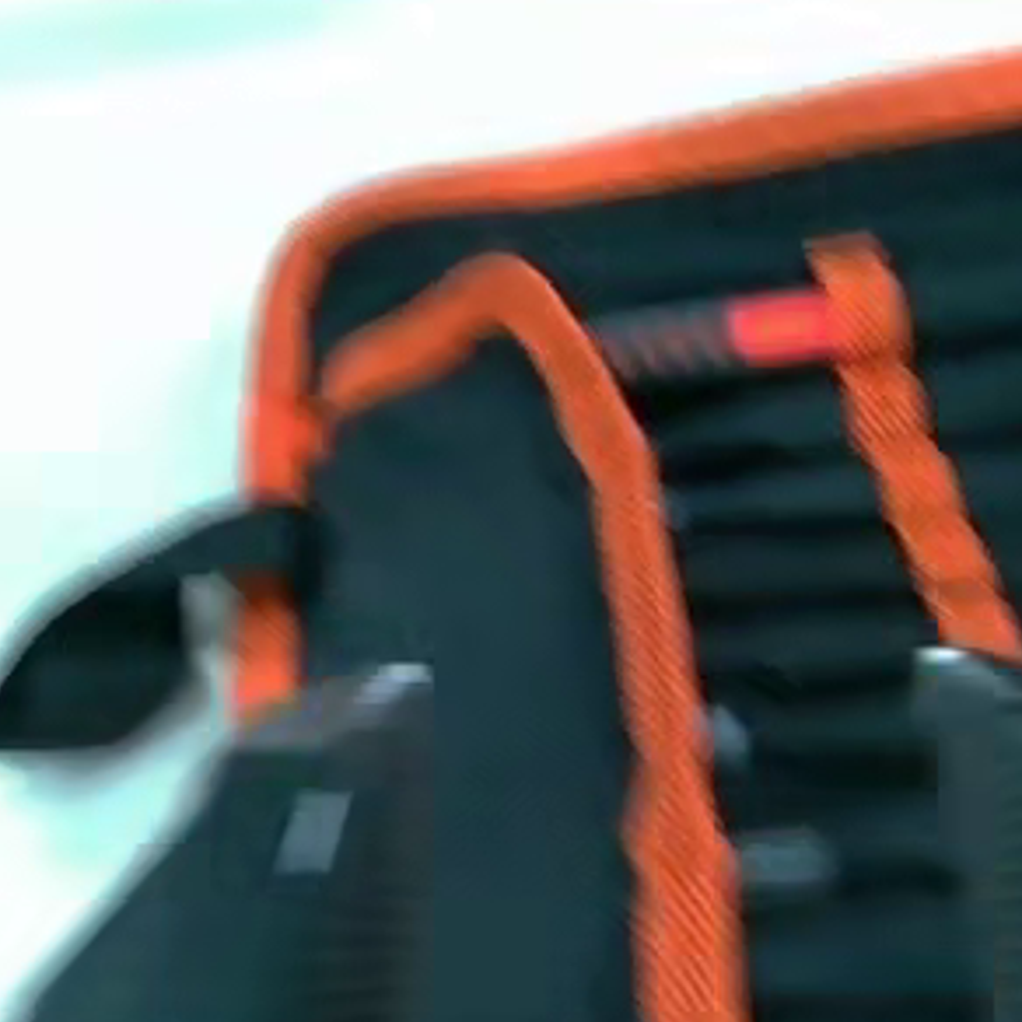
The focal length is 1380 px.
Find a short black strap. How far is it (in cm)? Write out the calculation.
Location: (106, 656)
Endpoints: (98, 576), (186, 689)
Apparent size = √((186 - 98)² + (689 - 576)²) = 143 px
Physical size ≈ 1.9 cm
Distance = focal length × physical size / apparent size = 1380 × 1.9 / 143 = 18.3 cm
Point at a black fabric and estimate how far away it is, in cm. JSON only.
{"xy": [456, 505], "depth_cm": 19.3}
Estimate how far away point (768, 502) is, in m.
0.190
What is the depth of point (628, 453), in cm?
19.0
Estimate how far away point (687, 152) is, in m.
0.228
